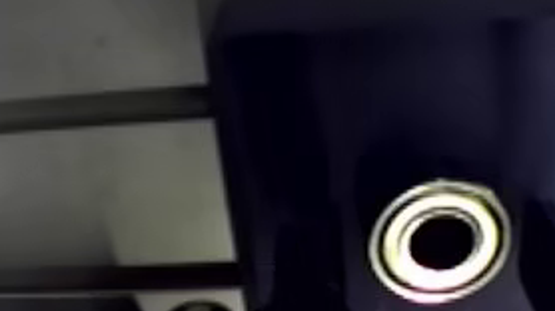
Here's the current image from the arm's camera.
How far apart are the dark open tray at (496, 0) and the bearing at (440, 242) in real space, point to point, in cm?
5.9cm.
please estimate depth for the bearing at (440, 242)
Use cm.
17.5cm.
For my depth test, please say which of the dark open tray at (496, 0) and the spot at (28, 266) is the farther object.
The spot at (28, 266).
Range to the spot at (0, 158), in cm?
18.6cm.
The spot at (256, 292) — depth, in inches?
7.0in.
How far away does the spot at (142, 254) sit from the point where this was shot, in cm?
19.8cm.
